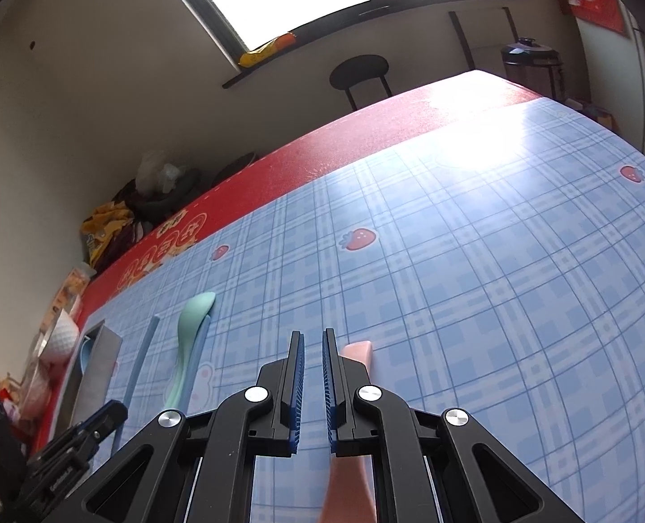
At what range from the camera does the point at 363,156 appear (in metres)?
0.307

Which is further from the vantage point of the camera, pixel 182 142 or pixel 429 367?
pixel 182 142

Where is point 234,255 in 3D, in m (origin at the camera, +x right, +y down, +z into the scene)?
(-0.095, -0.008, 0.292)

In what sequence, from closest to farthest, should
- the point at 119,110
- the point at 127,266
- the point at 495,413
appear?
the point at 495,413 → the point at 127,266 → the point at 119,110

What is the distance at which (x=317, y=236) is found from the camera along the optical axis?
0.795 feet

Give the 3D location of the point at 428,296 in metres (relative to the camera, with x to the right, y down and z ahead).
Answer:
(0.062, 0.020, 0.153)

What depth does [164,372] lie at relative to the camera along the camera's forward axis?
217 millimetres

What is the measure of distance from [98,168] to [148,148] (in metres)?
0.308

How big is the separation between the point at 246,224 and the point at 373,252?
18.8 centimetres

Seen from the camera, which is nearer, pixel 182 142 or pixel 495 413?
pixel 495 413

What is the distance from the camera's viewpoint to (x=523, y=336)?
109 millimetres

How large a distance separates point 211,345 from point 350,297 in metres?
0.125

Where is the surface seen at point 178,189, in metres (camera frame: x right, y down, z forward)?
(-0.582, -0.303, 0.998)

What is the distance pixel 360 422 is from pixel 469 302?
101mm

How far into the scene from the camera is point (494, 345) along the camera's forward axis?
114 millimetres

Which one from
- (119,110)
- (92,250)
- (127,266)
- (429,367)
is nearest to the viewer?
(429,367)

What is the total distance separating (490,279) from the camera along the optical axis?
0.139 meters

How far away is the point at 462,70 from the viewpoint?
906mm

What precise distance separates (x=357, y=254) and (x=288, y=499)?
0.552 feet

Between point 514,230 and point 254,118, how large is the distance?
1.151 m

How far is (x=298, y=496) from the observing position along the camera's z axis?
103 mm

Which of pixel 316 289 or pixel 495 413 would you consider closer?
pixel 495 413

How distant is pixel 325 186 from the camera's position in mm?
297
